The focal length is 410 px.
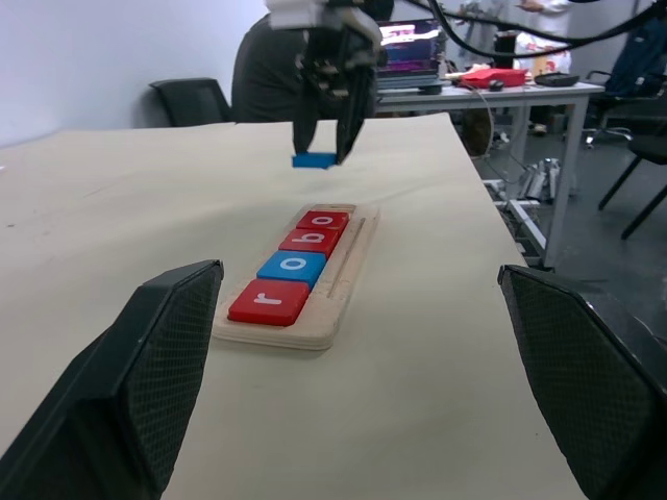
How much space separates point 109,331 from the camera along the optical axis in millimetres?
64

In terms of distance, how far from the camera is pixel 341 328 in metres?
0.183

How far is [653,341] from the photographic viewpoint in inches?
2.47

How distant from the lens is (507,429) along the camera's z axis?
11.9 centimetres

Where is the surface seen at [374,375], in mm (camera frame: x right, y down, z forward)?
(16, 47, 155)

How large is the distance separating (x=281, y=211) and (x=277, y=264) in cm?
10.9

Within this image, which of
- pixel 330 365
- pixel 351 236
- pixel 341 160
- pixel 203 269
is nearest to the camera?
pixel 203 269

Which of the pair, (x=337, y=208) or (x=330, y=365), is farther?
(x=337, y=208)

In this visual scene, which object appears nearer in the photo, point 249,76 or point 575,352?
point 575,352

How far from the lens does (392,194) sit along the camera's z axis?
0.347 meters

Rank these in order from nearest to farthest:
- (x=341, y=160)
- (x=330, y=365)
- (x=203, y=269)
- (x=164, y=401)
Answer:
1. (x=164, y=401)
2. (x=203, y=269)
3. (x=330, y=365)
4. (x=341, y=160)

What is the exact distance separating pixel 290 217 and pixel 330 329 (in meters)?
0.155

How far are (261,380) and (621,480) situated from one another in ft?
0.391

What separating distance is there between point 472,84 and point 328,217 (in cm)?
126.0

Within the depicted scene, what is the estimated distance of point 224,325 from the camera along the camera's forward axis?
0.184m

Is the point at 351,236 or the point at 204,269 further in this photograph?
the point at 351,236

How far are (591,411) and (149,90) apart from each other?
1.250m

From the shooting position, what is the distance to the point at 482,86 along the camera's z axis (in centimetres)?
132.2

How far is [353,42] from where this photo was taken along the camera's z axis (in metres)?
0.289

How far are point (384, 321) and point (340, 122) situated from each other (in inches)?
7.73

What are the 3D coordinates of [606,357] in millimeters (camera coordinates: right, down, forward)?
(43, 17, 63)

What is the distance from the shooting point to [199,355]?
0.278 feet

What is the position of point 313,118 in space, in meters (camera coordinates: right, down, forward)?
(-0.015, -0.113, 0.343)
